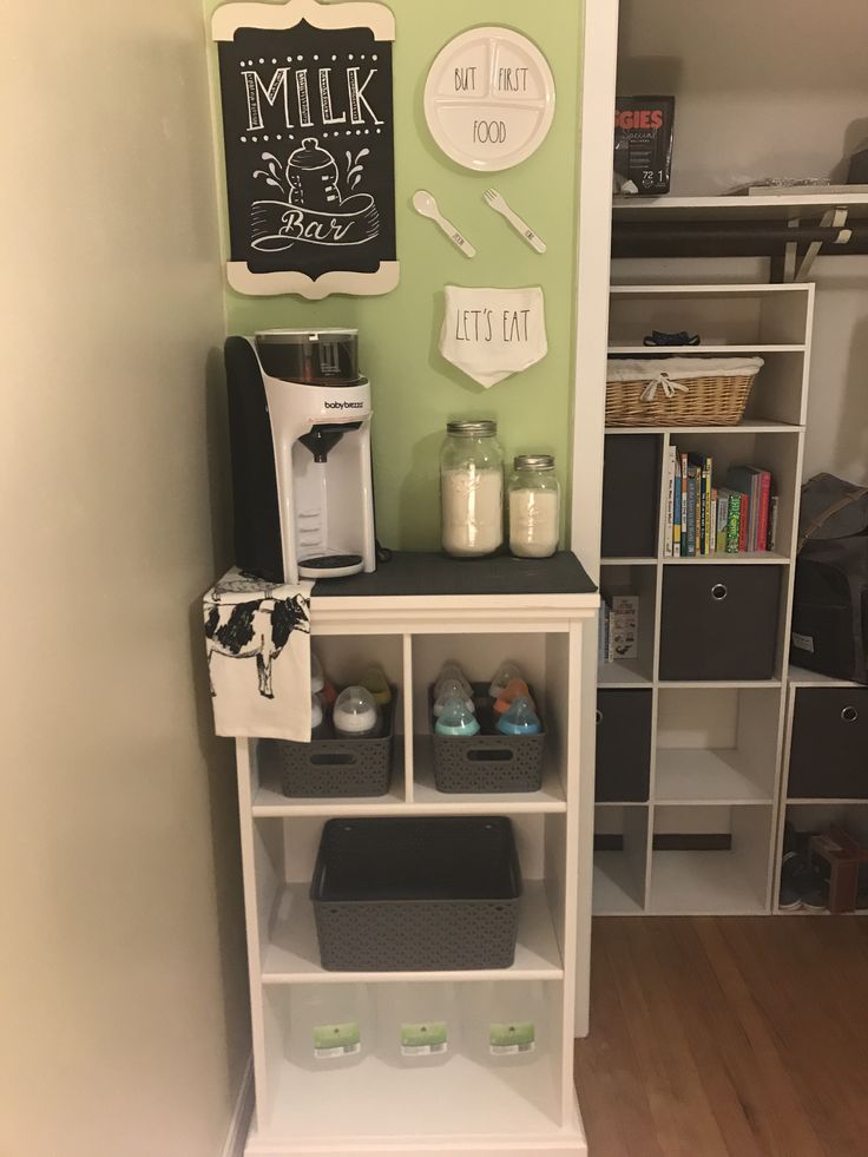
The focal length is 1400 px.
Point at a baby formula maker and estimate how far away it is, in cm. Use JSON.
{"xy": [301, 454], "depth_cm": 218.0}
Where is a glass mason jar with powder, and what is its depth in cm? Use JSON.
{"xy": [472, 490], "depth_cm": 219.0}
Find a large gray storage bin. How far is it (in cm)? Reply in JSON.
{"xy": [416, 894], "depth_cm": 228.0}
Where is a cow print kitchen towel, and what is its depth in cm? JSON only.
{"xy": [258, 657], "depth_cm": 202.9}
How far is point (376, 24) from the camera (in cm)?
214.0
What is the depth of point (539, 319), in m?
2.231
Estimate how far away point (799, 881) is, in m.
2.974
